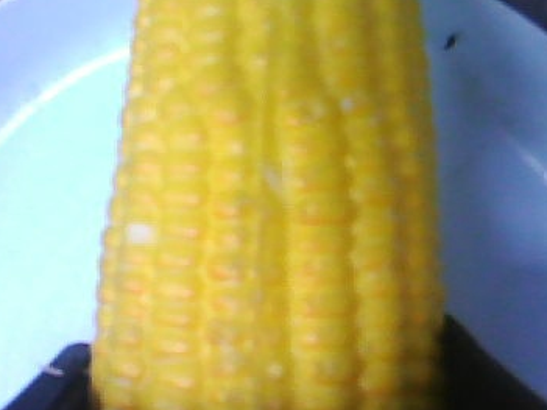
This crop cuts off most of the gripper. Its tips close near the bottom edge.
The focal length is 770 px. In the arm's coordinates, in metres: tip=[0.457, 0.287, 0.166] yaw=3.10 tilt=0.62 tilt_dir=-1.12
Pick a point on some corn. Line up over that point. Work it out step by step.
Corn: at (265, 378)
Spot straight below the gripper: (271, 395)
Error right in the image ≈ 0.007 m
Error up in the image ≈ 0.004 m
Image right, in the arm's axes = (cos(yaw), sin(yaw)) = (cos(3.10), sin(3.10)) = (-0.999, 0.042)
Image up, in the arm's axes = (-sin(yaw), cos(yaw)) = (-0.042, -0.999)
Move = error right * image right + error up * image up = 0.007 * (-0.999, 0.042) + 0.004 * (-0.042, -0.999) = (-0.007, -0.004) m
Target = tip + move = (0.457, 0.287) + (-0.007, -0.004) = (0.450, 0.283) m
Length of the move = sqrt((-0.007)^2 + (-0.004)^2) = 0.008 m
Lined up before moving (within 0.02 m)? 0.008 < 0.02, so yes
